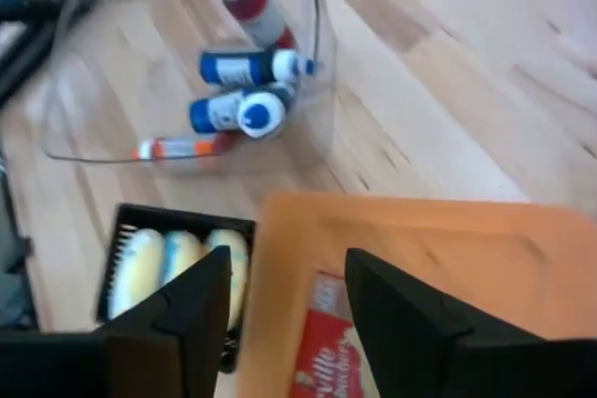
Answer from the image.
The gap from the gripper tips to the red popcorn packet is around 20.3 cm.
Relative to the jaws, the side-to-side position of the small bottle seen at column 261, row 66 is 0.7 cm left.
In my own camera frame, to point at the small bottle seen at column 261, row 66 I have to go up.
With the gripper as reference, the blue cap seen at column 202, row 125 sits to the left.
